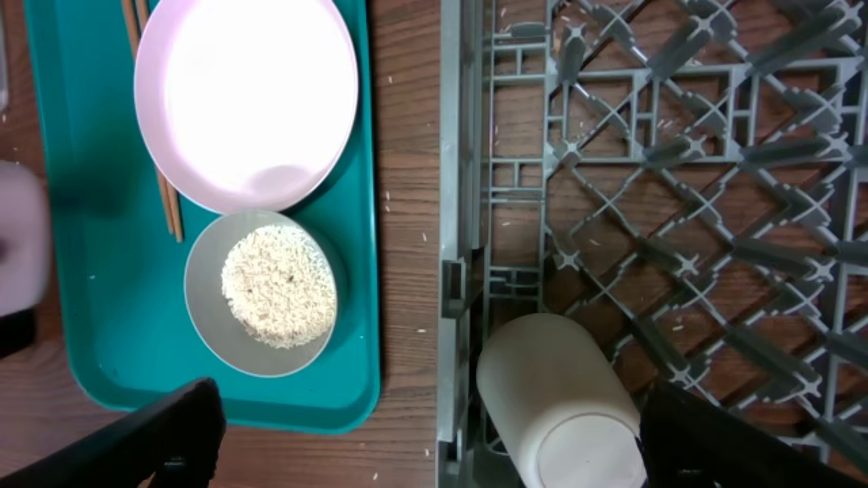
**Question:** To line up with the bowl at <246, 90>, does the gripper go right or left?
A) right
B) left
**Answer:** B

**Question:** gripper goes 0.1 m forward, fingertips short of the bowl at <246, 90>?
A) No
B) Yes
**Answer:** B

**Question:** which way do i move the gripper sideways to get away from the teal tray at <137, 350>?
A) right
B) left
**Answer:** A

**Question:** In the image, to move the teal tray at <137, 350> to the bowl at <246, 90>, is the direction down or up?
A) down
B) up
**Answer:** B

